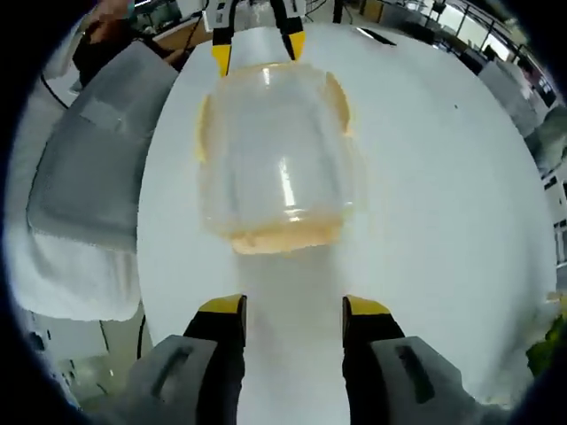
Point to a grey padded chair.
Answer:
(84, 186)

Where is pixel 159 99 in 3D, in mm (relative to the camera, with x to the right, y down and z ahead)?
(-289, -256, 277)

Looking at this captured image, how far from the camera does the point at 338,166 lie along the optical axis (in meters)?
0.191

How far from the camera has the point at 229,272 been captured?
166mm

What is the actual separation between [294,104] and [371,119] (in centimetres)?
10.7

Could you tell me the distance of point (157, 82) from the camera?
0.264m

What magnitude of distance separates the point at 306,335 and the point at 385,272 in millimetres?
95

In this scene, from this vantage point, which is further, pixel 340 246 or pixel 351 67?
pixel 351 67

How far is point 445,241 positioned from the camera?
0.160 metres

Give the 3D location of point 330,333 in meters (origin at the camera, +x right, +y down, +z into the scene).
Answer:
(0.036, 0.108, 0.145)

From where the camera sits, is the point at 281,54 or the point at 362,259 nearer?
the point at 362,259

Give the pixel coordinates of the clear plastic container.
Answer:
(274, 159)

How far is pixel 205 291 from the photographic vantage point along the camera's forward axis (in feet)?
0.527

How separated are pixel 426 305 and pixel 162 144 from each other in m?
0.400

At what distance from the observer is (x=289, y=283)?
0.161 meters

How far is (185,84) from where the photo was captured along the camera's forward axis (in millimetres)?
272

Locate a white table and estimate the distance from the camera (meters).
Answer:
(425, 177), 0.184 meters

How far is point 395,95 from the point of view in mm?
230

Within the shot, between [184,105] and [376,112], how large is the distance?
30.7 cm

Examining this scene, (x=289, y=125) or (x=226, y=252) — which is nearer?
(x=226, y=252)
